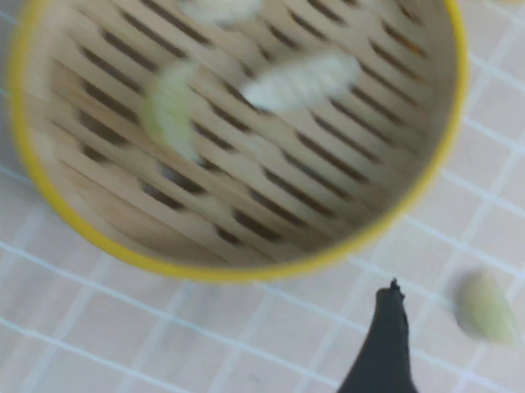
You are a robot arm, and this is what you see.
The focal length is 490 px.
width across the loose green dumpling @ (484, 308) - 3.5 centimetres
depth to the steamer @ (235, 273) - 24.4 centimetres
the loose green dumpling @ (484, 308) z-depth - 32.4 centimetres
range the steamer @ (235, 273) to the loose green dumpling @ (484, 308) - 17.0 centimetres
